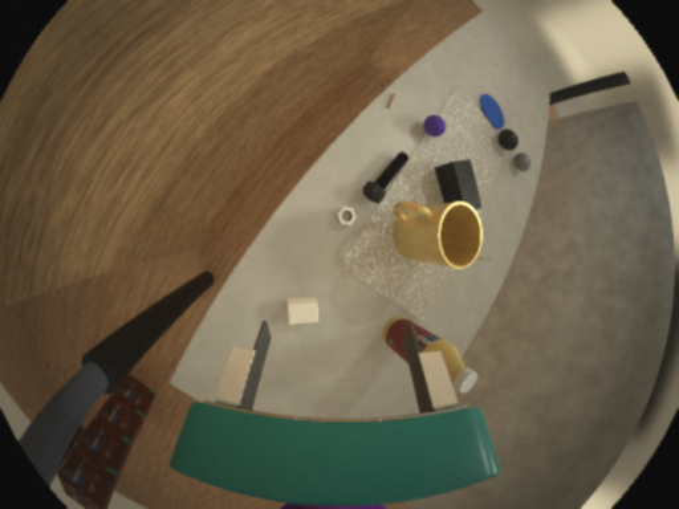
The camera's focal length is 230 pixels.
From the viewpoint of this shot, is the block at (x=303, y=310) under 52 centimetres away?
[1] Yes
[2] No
1

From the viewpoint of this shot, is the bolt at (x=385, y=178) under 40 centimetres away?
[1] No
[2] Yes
2

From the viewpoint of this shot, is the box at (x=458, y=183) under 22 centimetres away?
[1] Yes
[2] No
2

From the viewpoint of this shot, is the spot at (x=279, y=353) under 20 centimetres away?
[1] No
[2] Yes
1

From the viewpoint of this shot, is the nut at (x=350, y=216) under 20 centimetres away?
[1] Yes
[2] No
2

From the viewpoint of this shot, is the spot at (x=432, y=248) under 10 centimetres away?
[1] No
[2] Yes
1

